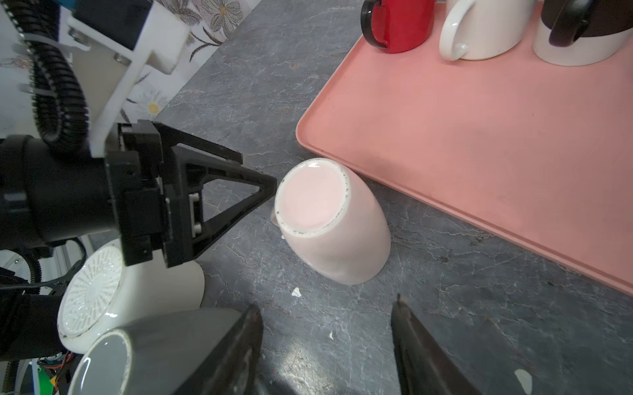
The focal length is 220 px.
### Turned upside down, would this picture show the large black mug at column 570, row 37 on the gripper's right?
No.

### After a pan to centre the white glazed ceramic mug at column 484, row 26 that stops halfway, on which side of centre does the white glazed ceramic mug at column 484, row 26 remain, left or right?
Right.

